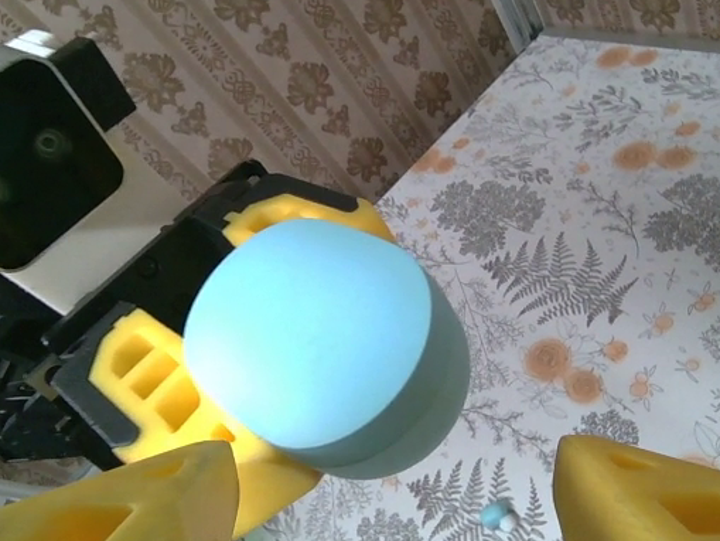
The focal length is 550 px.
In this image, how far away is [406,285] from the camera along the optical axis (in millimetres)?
91

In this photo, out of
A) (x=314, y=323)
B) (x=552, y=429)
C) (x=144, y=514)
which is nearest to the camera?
(x=144, y=514)

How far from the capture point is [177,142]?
67.9 centimetres

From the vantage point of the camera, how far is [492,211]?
2.030 feet

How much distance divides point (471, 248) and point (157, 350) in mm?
505

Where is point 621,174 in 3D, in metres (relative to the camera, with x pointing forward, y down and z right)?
(0.543, -0.097, 0.266)

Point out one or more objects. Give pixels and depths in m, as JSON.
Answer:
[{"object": "case", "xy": [314, 339], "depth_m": 0.093}]

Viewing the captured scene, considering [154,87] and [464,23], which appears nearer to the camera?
[154,87]

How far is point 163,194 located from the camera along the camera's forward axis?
179 mm

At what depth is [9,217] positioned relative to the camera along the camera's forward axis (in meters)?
0.136

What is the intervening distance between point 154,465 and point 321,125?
0.711 meters

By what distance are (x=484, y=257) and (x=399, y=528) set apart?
0.915 ft

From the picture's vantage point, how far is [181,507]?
7.4 cm

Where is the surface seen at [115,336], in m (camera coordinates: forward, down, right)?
(0.137, 0.016, -0.059)

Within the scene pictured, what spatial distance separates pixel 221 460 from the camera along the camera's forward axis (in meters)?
0.088

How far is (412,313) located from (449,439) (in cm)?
42.8

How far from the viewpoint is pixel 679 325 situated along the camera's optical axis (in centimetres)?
42.5

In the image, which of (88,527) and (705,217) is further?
(705,217)
